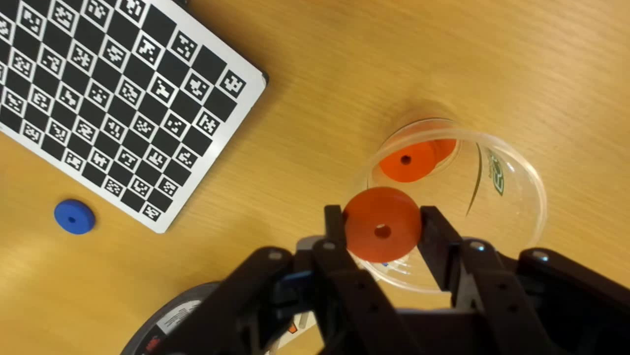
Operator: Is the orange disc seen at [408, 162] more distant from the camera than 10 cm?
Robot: yes
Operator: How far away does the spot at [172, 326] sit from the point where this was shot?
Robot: Around 37.3 cm.
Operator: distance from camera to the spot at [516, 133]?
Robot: Approximately 26.0 cm.
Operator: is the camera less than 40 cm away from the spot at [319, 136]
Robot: yes
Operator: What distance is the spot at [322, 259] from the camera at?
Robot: Roughly 11.9 cm from the viewpoint.
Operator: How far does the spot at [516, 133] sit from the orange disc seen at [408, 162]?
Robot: It's about 8.4 cm.
